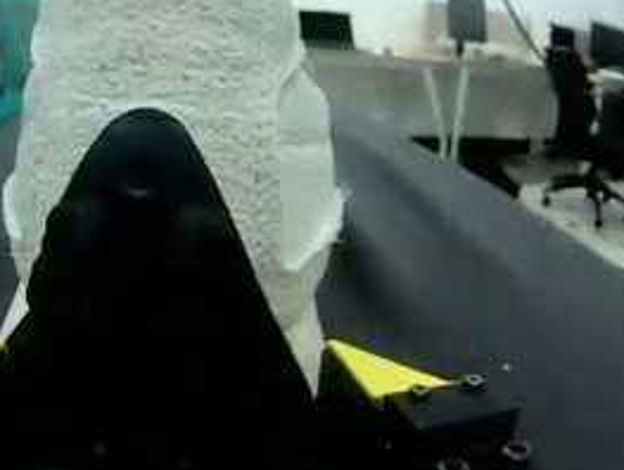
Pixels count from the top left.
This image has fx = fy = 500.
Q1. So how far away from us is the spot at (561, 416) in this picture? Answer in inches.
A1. 5.2 in

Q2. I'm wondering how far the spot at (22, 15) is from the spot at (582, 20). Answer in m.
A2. 4.548 m

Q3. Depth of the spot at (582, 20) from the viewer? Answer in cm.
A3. 368.7 cm

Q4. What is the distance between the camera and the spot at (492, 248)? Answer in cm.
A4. 24.5 cm

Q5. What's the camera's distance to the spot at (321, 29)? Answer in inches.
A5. 113.2 in

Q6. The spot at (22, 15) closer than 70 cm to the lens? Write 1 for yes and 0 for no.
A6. 1

